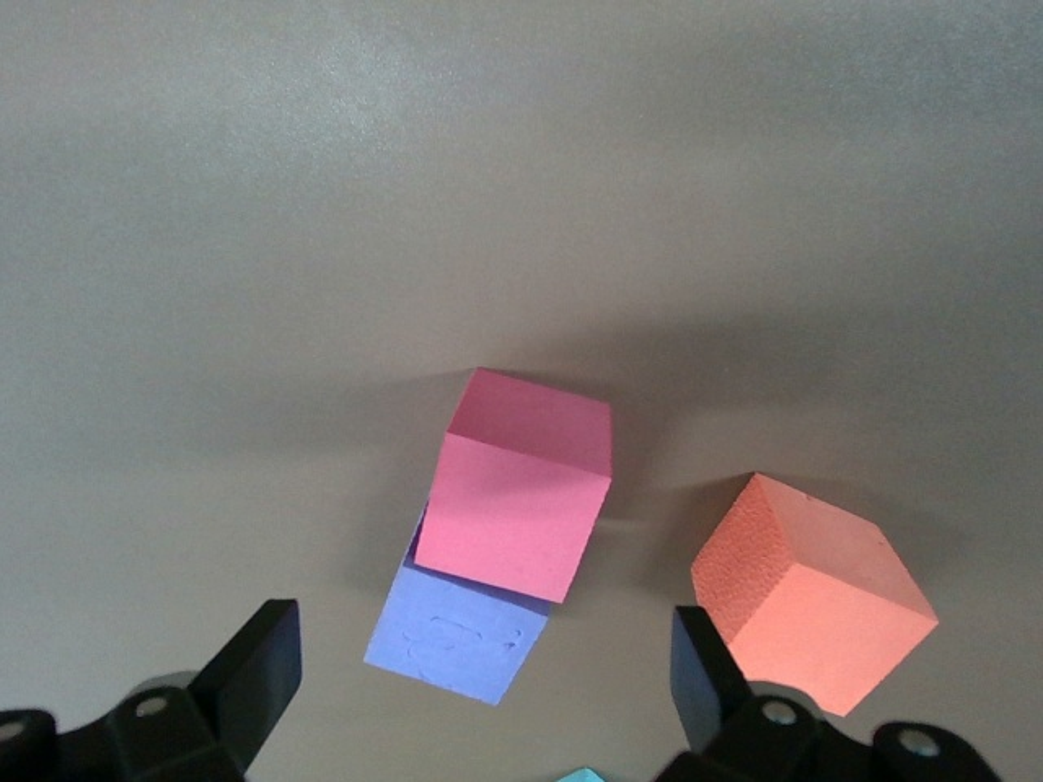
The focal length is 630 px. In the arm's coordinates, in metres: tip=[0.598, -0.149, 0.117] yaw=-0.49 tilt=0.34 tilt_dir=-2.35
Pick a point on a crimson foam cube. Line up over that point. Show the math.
Crimson foam cube: pixel (519, 491)
Where the gripper would land: (515, 499)
Offset right in the image ~ 0.002 m
Offset up in the image ~ 0.003 m
Image right, in the arm's axes = (cos(yaw), sin(yaw)) = (cos(-0.49), sin(-0.49)) = (0.882, -0.471)
Image up, in the arm's axes = (-sin(yaw), cos(yaw)) = (0.471, 0.882)
Move = offset right * image right + offset up * image up = 0.002 * (0.882, -0.471) + 0.003 * (0.471, 0.882) = (0.003, 0.002) m
Target = tip + move = (0.598, -0.149) + (0.003, 0.002) = (0.601, -0.147) m
Distance to move = sqrt(0.003**2 + 0.002**2) = 0.004 m
Lined up before the move (within 0.02 m)? 0.004 < 0.02, so yes
